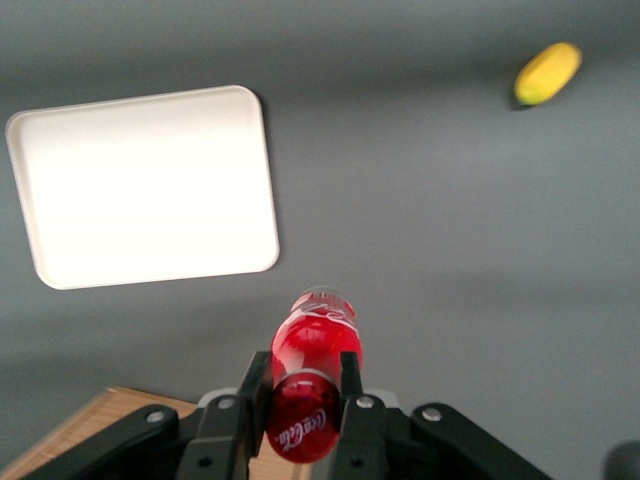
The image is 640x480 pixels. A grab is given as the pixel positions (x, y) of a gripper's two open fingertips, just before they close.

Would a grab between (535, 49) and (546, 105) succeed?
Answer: Yes

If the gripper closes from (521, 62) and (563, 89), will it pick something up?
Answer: Yes

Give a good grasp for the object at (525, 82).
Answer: [[524, 58], [558, 97]]

